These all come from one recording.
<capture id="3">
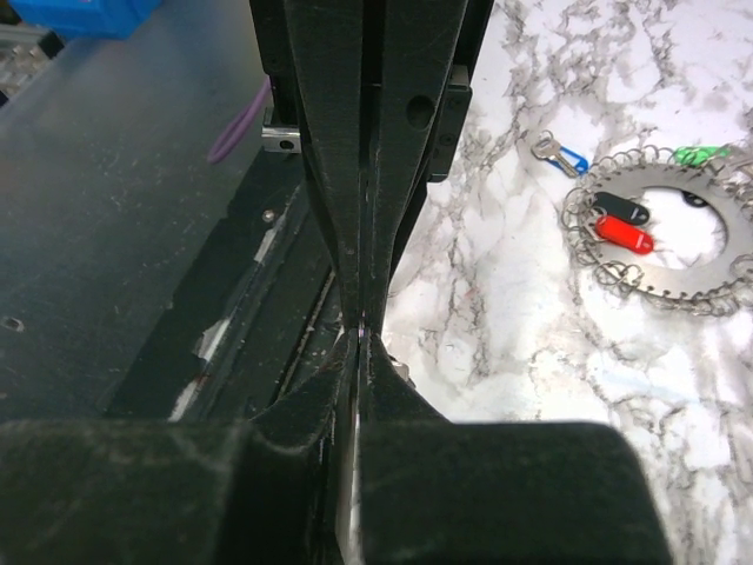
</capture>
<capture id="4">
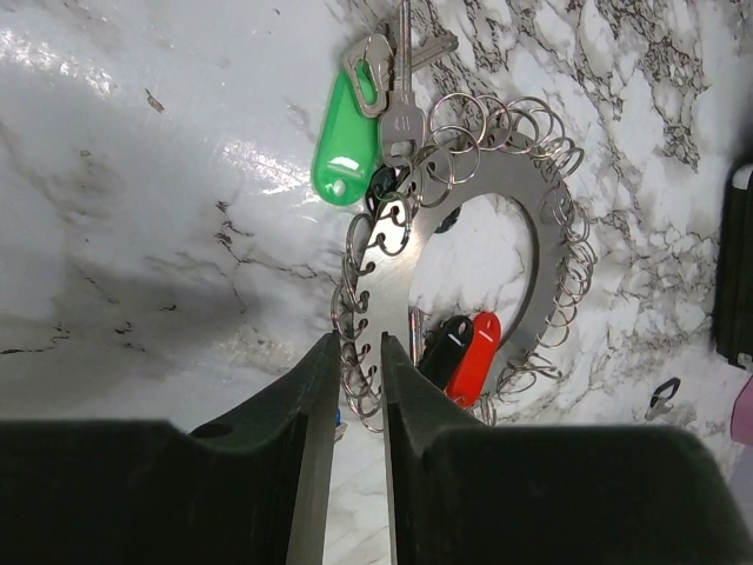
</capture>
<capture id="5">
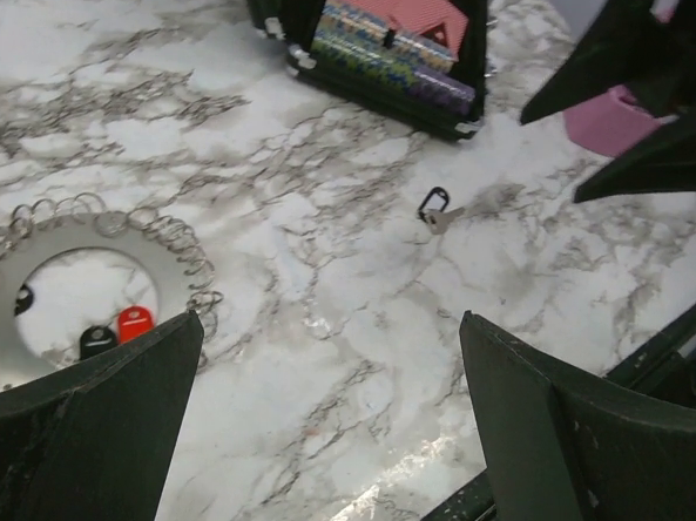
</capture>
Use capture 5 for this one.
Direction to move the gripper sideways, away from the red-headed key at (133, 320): right.
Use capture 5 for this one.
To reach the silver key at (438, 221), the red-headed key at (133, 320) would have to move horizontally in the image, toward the right.
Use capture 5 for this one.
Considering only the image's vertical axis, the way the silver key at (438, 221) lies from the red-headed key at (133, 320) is up.
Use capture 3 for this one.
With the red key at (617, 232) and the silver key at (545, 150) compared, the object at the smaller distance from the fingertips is the red key.
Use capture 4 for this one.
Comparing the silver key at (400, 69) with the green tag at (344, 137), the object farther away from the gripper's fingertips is the silver key.
